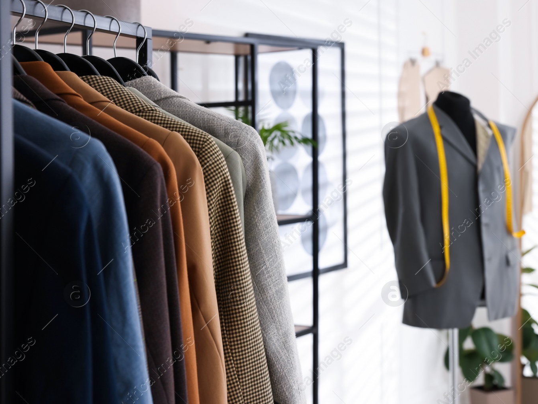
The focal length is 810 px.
Compute the depth of pixel (290, 115) in camera coordinates. Roughly is fine.
roughly 304 cm

Along the optical axis, what's the offset from the blue suit jacket at pixel (110, 245) to the jacket sleeve at pixel (406, 220)? Roughly is fine.
roughly 121 cm

What's the camera depth reading for the yellow measuring tape at pixel (447, 195)? Roughly is fine.
roughly 268 cm

How far is the mannequin at pixel (463, 123) from me, looking through this camera? Roughly is fine.
roughly 283 cm

Am I right that pixel (484, 143) is closer to the camera than pixel (89, 282), or not?
nope

Could you tell me how far apart the jacket sleeve at pixel (406, 220) and the mannequin at pixel (463, 123) really are? Roughly is fine.
roughly 44 cm

How far is pixel (98, 311) from where the picture was taken? Roughly is fine.
roughly 145 cm

